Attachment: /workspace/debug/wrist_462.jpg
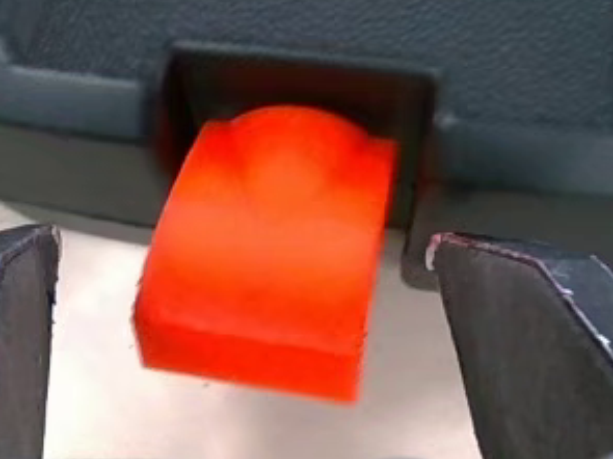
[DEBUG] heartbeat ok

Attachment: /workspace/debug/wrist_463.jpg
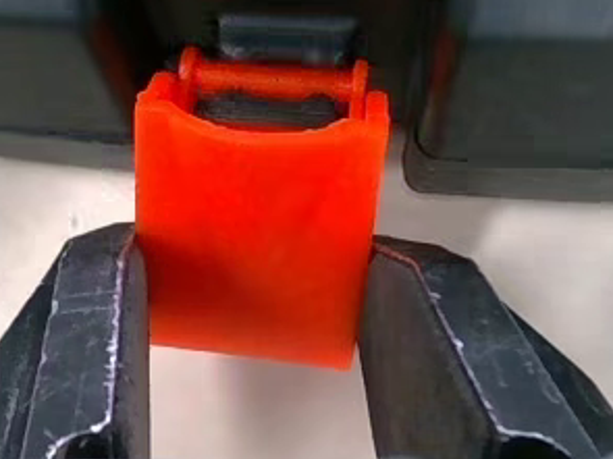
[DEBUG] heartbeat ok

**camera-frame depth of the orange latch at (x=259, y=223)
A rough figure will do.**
9 centimeters, roughly.

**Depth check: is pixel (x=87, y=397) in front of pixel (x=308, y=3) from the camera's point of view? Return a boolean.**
true

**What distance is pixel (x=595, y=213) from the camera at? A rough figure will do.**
I'd estimate 13 centimeters.

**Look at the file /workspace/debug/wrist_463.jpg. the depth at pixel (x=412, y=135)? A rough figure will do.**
I'd say 11 centimeters.

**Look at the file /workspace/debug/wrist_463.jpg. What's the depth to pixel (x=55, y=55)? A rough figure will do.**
Estimated at 9 centimeters.

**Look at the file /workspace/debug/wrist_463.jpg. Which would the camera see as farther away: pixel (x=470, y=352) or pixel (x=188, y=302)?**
That would be pixel (x=188, y=302).

